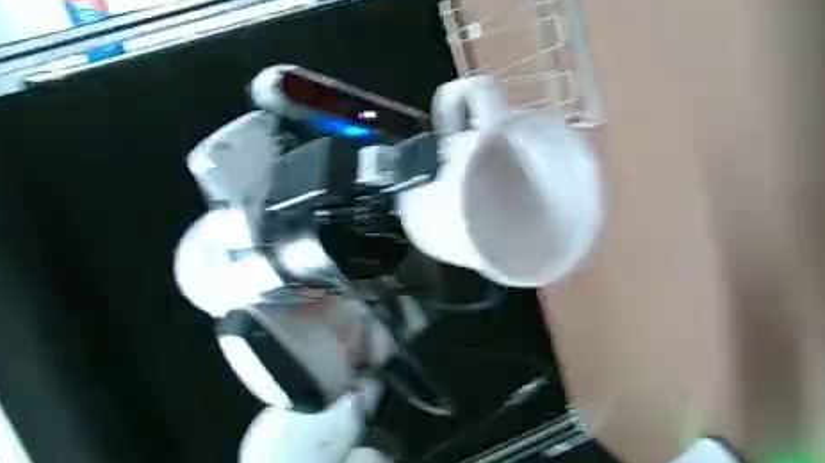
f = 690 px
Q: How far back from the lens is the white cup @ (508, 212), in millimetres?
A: ~350 mm.
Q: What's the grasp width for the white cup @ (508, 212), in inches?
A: ~3.5 in.
